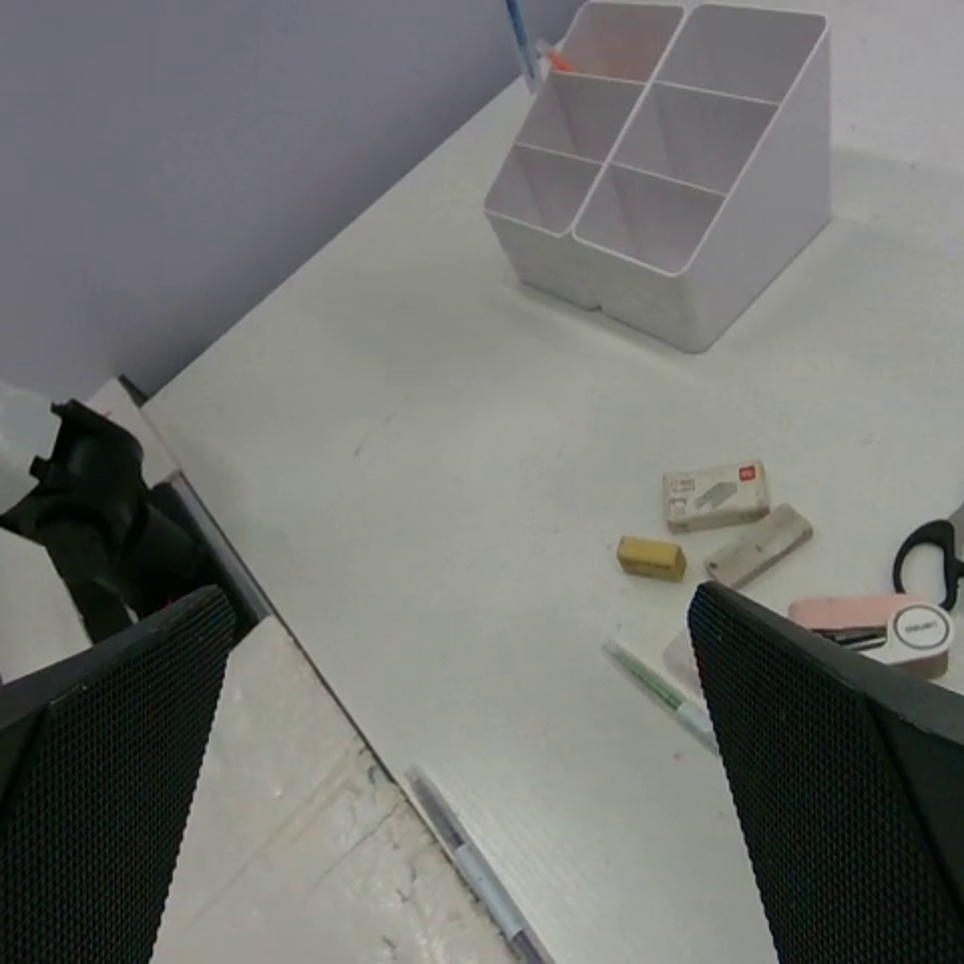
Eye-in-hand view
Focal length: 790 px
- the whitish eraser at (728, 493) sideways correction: 141 mm to the right
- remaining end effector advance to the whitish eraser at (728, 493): 188 mm
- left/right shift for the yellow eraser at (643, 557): 94 mm to the right
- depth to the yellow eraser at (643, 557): 415 mm
